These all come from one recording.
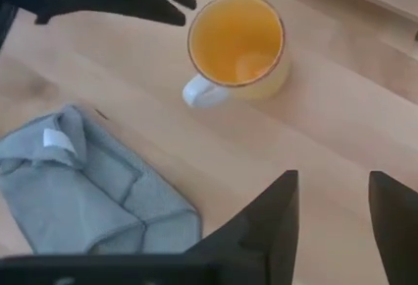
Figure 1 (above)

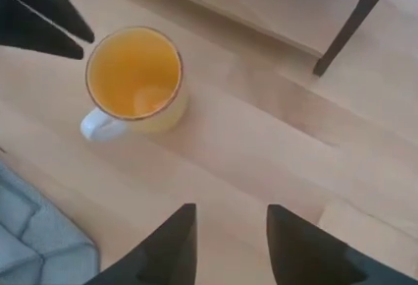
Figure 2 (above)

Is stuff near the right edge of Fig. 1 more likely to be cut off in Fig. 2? No.
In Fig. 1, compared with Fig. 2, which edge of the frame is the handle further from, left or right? Left.
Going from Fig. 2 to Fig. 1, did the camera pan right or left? Left.
